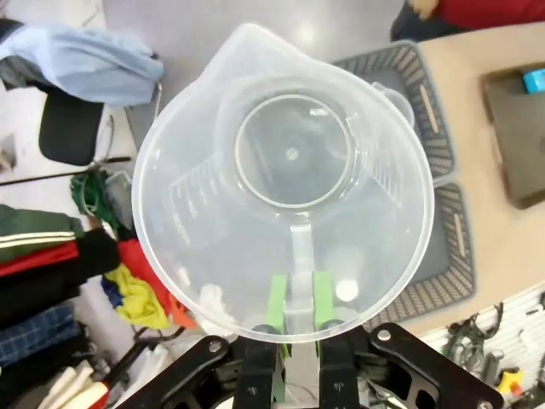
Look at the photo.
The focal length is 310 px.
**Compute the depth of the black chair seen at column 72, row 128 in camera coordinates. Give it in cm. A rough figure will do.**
about 118 centimetres

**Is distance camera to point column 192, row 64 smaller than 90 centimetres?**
no

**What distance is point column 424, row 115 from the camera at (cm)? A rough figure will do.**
about 48 centimetres

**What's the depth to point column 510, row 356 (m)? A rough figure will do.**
about 0.72 metres

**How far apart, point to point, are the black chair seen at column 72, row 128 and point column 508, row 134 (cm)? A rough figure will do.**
about 158 centimetres

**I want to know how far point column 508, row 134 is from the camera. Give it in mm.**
about 492 millimetres

